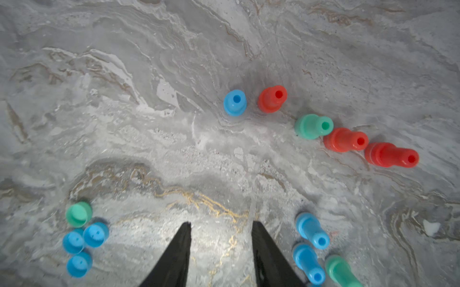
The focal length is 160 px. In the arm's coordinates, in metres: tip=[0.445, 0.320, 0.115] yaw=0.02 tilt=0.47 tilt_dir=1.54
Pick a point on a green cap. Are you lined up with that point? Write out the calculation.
Green cap: at (79, 213)
Spot straight below the gripper: (221, 185)
Offset right in the image ~ -0.172 m
Offset up in the image ~ -0.033 m
Image right, in the arm's axes = (cos(yaw), sin(yaw)) = (cos(0.02), sin(0.02)) = (1.000, 0.020)
Image up, in the arm's axes = (-sin(yaw), cos(yaw)) = (-0.020, 1.000)
Move = offset right * image right + offset up * image up = -0.172 * (1.000, 0.020) + (-0.033) * (-0.020, 1.000) = (-0.171, -0.036) m
New position = tip + move = (0.445, 0.320) + (-0.171, -0.036) = (0.274, 0.284) m
Length of the move = sqrt((-0.171)**2 + (-0.036)**2) = 0.175 m
Lined up (within 0.02 m)? 0.175 >= 0.02, so no
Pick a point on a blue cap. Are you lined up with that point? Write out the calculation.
Blue cap: at (79, 265)
Spot straight below the gripper: (221, 185)
Offset right in the image ~ -0.174 m
Offset up in the image ~ -0.093 m
Image right, in the arm's axes = (cos(yaw), sin(yaw)) = (cos(0.02), sin(0.02)) = (1.000, 0.020)
Image up, in the arm's axes = (-sin(yaw), cos(yaw)) = (-0.020, 1.000)
Move = offset right * image right + offset up * image up = -0.174 * (1.000, 0.020) + (-0.093) * (-0.020, 1.000) = (-0.172, -0.096) m
New position = tip + move = (0.445, 0.320) + (-0.172, -0.096) = (0.273, 0.224) m
Length of the move = sqrt((-0.172)**2 + (-0.096)**2) = 0.197 m
Lined up (within 0.02 m)? 0.197 >= 0.02, so no
